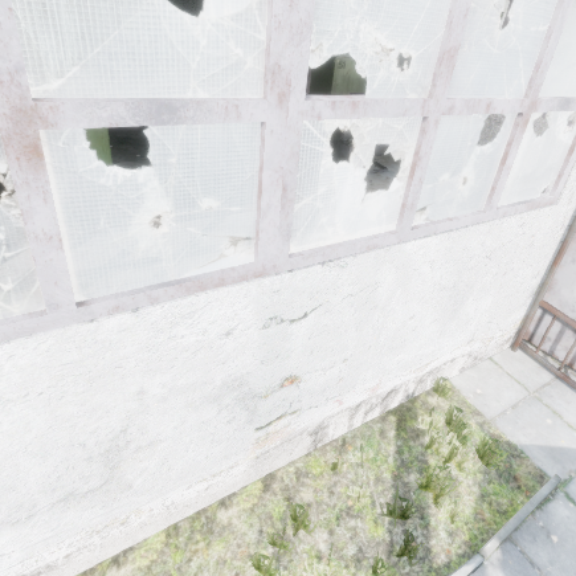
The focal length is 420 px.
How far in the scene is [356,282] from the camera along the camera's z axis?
3806mm

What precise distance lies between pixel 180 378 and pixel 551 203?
471 centimetres

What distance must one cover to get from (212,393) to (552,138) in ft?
32.7

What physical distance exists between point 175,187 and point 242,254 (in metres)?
3.33

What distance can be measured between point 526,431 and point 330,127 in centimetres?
972

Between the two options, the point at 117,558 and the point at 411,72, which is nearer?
the point at 117,558

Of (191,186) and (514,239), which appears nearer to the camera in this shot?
(514,239)

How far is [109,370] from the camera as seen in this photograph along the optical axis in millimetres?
3013

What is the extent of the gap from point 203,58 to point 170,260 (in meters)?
5.11

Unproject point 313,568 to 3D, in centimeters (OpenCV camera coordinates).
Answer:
(27, 259, 425)

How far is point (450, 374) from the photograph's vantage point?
614 cm

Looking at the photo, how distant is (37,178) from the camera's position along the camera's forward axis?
2.15 m

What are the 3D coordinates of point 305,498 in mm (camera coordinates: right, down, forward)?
(217, 2195, 4753)

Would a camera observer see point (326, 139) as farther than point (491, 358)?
Yes

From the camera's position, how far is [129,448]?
3.56m

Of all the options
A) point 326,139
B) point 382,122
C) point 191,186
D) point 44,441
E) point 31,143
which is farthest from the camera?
point 326,139

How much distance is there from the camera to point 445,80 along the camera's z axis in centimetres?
299

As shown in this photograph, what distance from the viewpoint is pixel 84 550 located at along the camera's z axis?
4.02m

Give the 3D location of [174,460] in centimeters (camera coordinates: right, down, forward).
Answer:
(-95, 145, 394)

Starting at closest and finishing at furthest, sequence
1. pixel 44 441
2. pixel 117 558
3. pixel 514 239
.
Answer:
pixel 44 441, pixel 117 558, pixel 514 239

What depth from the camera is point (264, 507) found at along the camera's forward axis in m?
4.67

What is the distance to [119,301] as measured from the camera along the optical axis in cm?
278

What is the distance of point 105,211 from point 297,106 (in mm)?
7591
